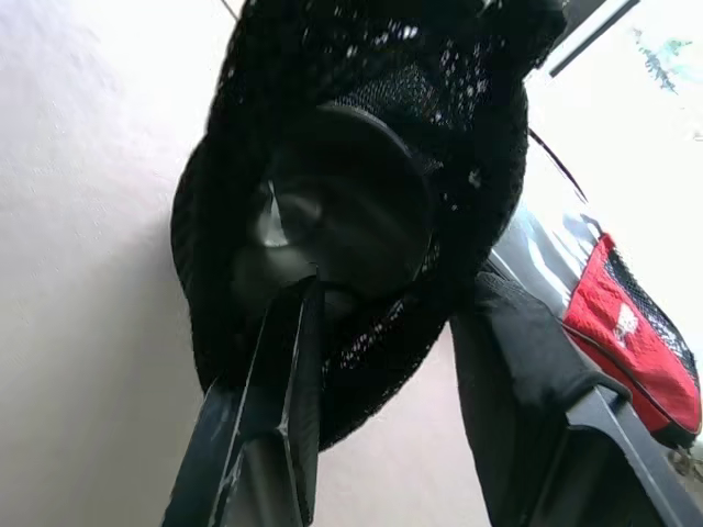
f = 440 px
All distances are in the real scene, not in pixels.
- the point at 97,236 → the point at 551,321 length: 15.1 centimeters
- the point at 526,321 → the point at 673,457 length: 31.2 centimeters
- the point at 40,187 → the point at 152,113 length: 6.1 centimeters
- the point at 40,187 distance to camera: 15.0 centimeters
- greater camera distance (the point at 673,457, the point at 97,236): the point at 673,457
